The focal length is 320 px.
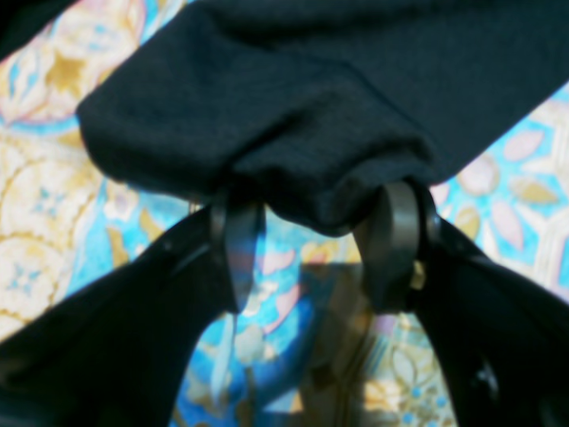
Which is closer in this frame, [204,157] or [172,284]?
[172,284]

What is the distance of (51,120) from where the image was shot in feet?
0.377

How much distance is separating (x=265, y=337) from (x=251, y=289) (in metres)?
0.016

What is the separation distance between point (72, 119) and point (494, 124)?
0.146 meters

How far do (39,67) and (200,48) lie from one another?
5.3cm

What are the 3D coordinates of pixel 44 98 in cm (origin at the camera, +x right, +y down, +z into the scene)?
(-7.8, -3.8, 11.6)

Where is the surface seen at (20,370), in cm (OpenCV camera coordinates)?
(-3.7, 2.2, 5.0)

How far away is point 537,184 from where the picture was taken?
0.346ft

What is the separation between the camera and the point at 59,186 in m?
0.113

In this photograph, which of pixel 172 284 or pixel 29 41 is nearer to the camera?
pixel 172 284

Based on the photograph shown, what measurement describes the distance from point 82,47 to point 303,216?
0.308ft

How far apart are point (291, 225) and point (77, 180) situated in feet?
0.232

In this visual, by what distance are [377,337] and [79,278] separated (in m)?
0.096

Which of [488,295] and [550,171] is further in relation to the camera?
[550,171]

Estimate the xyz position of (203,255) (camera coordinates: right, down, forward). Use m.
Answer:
(-0.020, 0.010, 0.083)

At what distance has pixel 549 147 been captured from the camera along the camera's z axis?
10.7 centimetres

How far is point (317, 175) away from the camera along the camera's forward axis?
104 mm

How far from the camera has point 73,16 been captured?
11.9 cm

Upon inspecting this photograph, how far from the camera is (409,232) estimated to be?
3.04 inches

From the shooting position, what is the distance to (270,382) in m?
0.103

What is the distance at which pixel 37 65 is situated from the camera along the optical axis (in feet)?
0.384
